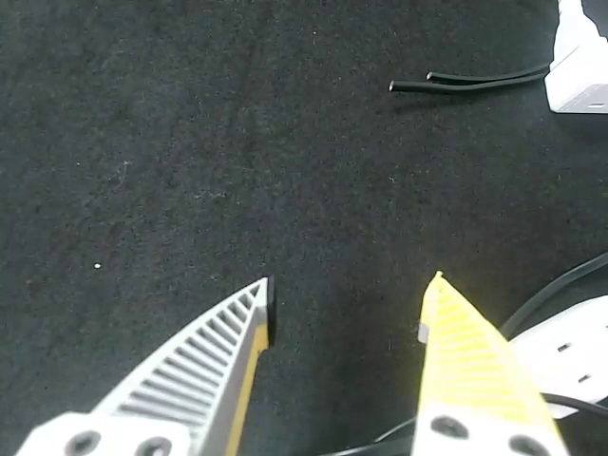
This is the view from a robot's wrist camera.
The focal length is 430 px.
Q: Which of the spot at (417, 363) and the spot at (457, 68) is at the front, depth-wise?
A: the spot at (417, 363)
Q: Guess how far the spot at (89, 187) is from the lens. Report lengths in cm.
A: about 19.3 cm
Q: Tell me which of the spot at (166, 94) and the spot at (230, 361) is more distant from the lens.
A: the spot at (166, 94)
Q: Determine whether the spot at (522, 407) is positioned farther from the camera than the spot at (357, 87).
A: no
